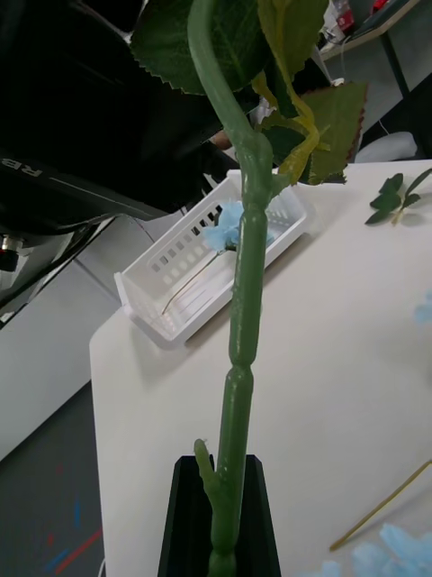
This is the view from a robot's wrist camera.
Looking at this photo, is the spot at (x=355, y=432) or the spot at (x=319, y=187) farther from where the picture was taken?
Answer: the spot at (x=319, y=187)
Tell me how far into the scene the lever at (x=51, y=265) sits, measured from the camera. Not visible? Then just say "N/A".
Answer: N/A
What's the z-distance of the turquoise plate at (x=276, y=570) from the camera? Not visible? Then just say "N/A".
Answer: N/A
Find a blue flower. Give the pixel, then the depth in centimetres. Not visible? Then just say "N/A".
Answer: (x=226, y=225), 63.5 centimetres
